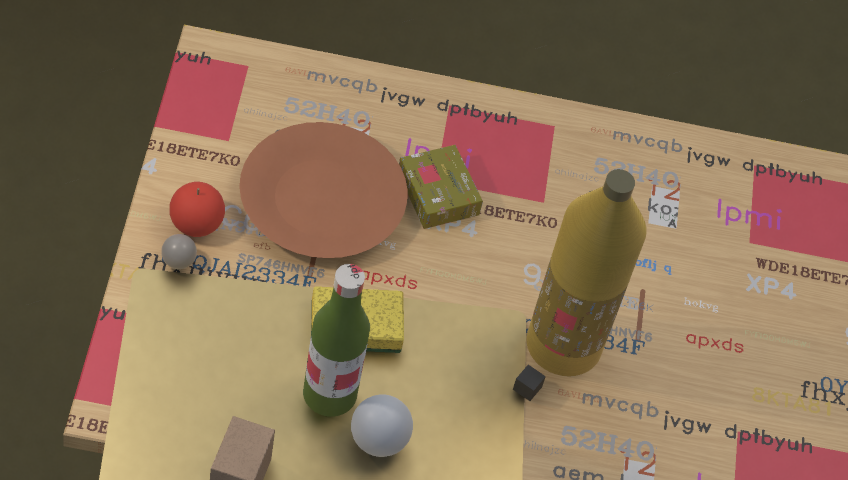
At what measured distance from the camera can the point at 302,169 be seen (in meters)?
2.345

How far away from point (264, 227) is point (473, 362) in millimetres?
287

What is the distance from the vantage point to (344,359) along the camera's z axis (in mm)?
2064

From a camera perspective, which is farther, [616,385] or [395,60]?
[395,60]

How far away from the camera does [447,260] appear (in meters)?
2.301

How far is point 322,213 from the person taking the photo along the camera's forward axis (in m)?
2.312

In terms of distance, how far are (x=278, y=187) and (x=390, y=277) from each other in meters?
0.176

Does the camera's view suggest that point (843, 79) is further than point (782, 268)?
Yes

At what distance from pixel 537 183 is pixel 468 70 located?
1.035 m

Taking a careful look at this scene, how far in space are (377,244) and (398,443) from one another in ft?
0.897

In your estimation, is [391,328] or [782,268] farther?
[782,268]

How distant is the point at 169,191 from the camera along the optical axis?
2.307 m

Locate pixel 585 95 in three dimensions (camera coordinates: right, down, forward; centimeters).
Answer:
(27.7, -24.8, 339.2)

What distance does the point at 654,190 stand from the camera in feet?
7.868

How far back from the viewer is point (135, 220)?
2.278 meters

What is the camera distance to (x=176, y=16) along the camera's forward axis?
3.378 metres

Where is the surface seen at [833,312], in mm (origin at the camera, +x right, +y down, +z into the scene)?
(482, 85, 2327)
